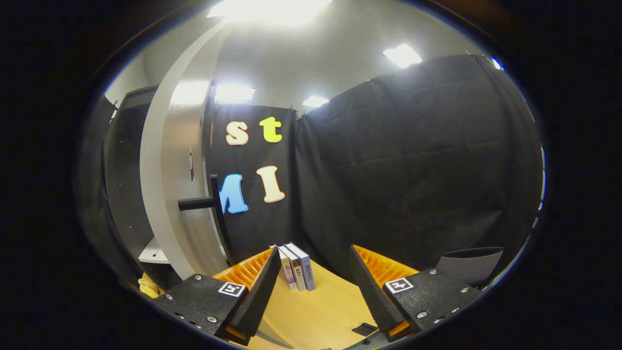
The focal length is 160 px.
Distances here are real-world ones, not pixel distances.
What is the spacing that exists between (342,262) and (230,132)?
1595mm

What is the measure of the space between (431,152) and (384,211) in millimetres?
459

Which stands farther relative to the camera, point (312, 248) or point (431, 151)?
point (312, 248)

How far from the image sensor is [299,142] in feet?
4.892

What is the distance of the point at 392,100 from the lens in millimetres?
694

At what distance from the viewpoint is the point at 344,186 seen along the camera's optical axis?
110.0cm

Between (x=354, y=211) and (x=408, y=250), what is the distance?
18.53 inches

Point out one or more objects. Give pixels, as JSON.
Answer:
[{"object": "wooden table", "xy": [316, 311]}, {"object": "pale shelf", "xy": [152, 253]}, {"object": "cabinet door", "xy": [170, 185]}, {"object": "dark bar handle", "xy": [204, 201]}]

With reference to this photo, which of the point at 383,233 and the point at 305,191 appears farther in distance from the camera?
the point at 305,191

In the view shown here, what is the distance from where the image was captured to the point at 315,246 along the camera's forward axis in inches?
52.74

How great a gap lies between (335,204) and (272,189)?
57.3cm

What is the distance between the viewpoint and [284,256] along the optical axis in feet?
1.825

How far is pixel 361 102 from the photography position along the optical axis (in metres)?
0.874

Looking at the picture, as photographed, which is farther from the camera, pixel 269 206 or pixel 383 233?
pixel 269 206

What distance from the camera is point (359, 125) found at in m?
0.925

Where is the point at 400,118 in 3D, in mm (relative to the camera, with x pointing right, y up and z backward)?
(442, 375, -685)

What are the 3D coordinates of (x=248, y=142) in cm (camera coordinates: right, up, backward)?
(-60.0, 39.9, -131.3)

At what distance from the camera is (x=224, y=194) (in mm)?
1157
